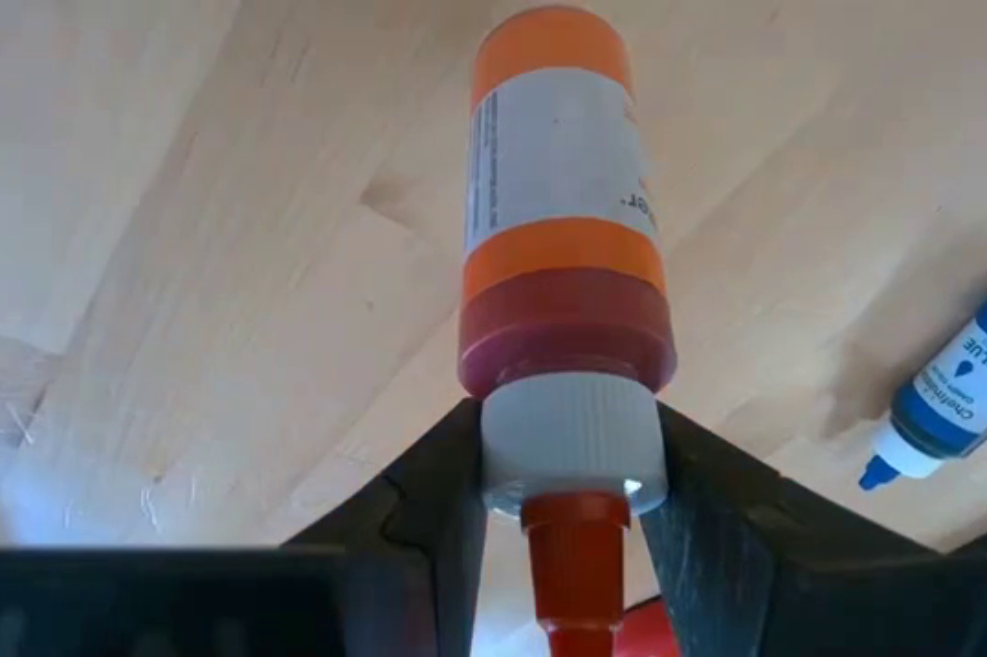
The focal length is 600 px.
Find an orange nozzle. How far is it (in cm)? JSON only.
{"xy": [575, 522], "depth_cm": 8.1}
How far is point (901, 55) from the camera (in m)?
0.17
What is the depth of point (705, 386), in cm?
24.7
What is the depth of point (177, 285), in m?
0.17
